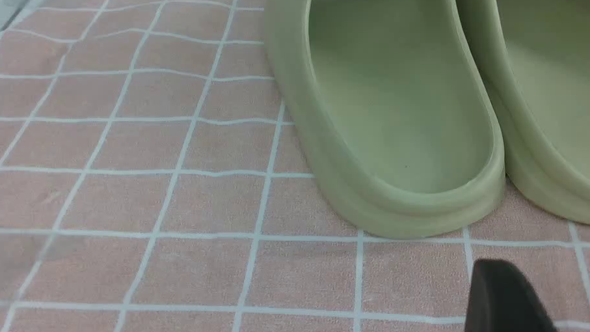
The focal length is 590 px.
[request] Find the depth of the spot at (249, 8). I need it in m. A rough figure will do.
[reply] 0.42 m
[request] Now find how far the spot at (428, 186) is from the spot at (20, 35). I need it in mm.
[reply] 303 mm
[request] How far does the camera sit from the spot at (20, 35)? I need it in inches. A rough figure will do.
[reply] 16 in
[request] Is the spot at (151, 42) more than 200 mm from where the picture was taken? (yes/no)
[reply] yes
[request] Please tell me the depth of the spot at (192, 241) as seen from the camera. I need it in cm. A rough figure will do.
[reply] 28 cm
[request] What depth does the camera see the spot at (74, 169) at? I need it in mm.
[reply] 320 mm
